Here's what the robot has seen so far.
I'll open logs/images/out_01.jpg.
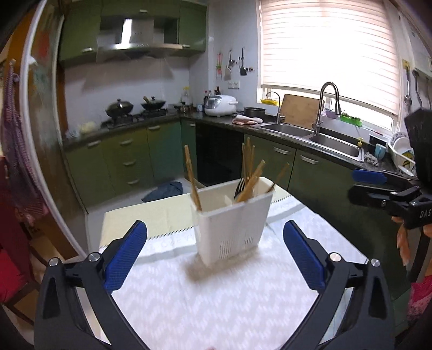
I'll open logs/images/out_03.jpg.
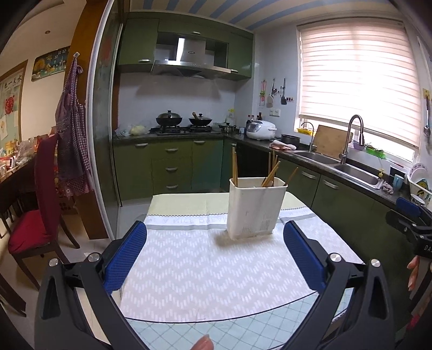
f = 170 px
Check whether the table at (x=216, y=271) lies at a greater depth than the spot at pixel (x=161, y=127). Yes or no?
no

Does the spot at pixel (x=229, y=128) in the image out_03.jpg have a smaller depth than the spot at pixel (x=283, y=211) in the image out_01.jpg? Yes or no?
no

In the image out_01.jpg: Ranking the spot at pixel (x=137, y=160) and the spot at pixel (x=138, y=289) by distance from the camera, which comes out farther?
the spot at pixel (x=137, y=160)

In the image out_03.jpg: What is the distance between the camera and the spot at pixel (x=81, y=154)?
about 84.9 centimeters

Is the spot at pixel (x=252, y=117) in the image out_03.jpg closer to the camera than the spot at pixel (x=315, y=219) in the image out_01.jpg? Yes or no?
no

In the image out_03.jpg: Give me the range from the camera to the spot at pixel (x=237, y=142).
about 173.6 centimeters

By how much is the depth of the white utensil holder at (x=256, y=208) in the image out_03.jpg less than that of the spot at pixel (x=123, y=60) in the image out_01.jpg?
104.0 centimeters

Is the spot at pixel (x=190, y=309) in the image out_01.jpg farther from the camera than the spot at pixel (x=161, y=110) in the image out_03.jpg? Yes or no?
no

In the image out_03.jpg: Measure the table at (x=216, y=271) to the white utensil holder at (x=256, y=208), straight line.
about 18.1 centimeters

